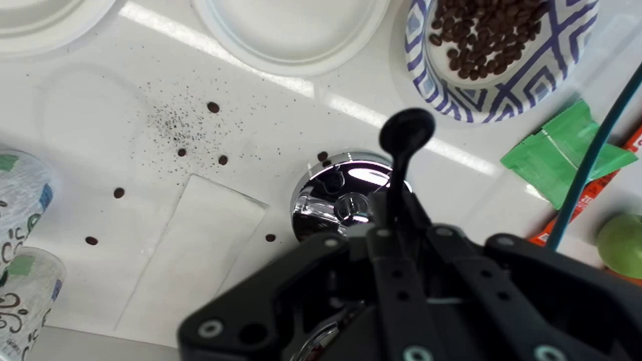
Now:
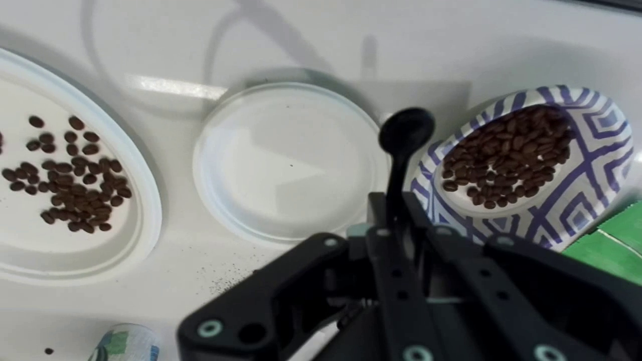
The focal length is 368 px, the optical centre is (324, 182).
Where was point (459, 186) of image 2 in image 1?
[443, 42]
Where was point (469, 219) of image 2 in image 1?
[444, 82]
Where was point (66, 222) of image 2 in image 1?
out of view
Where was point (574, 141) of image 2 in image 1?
[546, 15]
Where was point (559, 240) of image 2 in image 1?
[521, 108]
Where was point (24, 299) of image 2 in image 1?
out of view
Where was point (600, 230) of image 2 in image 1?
[543, 131]
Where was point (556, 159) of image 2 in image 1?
[527, 35]
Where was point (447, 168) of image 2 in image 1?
[438, 16]
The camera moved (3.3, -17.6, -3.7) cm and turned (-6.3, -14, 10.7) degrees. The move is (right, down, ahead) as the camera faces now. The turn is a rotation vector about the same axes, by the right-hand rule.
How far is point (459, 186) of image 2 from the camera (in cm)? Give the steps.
Same point in image 1: (443, 42)
Lens distortion: small
Without the rotation = (443, 42) rotated by (6.3, 14, -10.7) degrees = (524, -59)
Disparity in y = -59 − 186 = -245 px
Pixels from centre = -59 − 182 = -241 px
Depth = (focal length × move down − pixels from centre × move ahead) / disparity = (368 × (-17.6) − (-241) × (-3.7)) / (-245) = (-6476.8 − 891.7) / (-245) = -7368.5 / (-245) = 30.1 cm
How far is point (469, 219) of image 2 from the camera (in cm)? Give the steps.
Same point in image 1: (444, 82)
Lens distortion: small
Without the rotation = (444, 82) rotated by (6.3, 14, -10.7) degrees = (533, -11)
Disparity in y = -11 − 219 = -230 px
Pixels from centre = -11 − 182 = -193 px
Depth = (focal length × move down − pixels from centre × move ahead) / disparity = (368 × (-17.6) − (-193) × (-3.7)) / (-230) = (-6476.8 − 714.1) / (-230) = -7190.9 / (-230) = 31.3 cm
